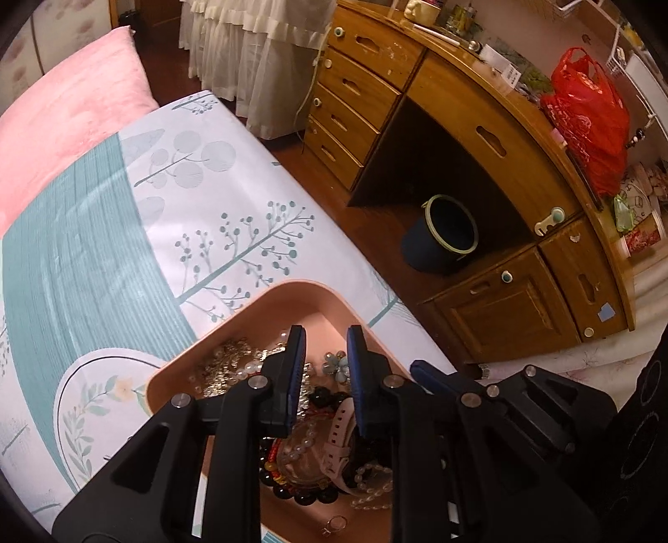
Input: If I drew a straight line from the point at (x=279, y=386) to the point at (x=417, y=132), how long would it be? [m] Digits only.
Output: 0.876
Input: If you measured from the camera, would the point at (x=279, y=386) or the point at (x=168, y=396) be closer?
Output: point at (x=279, y=386)
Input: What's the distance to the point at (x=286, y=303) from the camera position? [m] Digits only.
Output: 0.161
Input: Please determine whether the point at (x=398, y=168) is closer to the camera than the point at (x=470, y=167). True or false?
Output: false
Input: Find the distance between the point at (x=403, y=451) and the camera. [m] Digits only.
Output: 0.051
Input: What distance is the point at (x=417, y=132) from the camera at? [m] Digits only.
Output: 0.743
